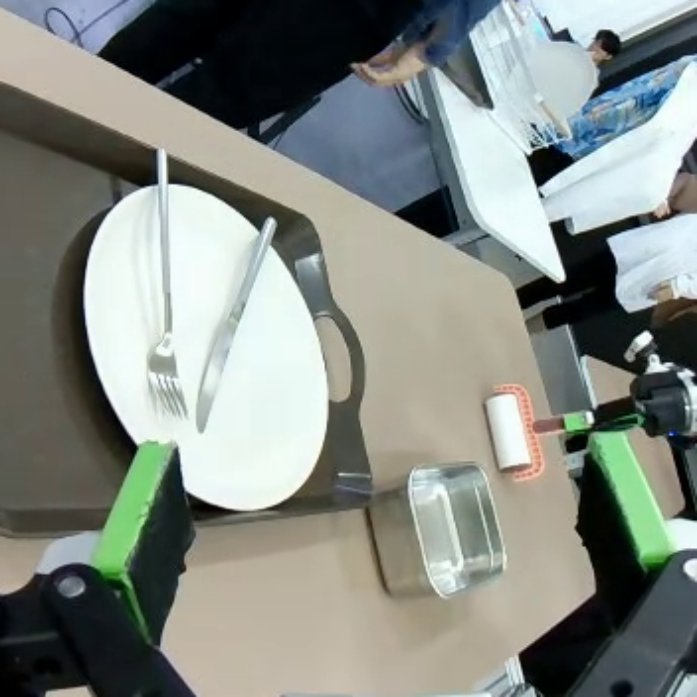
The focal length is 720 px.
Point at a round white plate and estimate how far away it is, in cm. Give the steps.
Pixel: (254, 454)
Edges: (130, 197), (281, 499)
Span in pixels = √((281 − 130)² + (499 − 197)²) = 338 px
True span ≈ 25.0 cm
Distance = focal length × true span ÷ span in pixels = 720 × 25.0 ÷ 338 = 53.3 cm
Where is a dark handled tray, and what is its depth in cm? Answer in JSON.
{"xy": [40, 171], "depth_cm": 45.8}
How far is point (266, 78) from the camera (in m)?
1.195
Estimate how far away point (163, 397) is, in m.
0.472
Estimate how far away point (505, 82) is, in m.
1.998
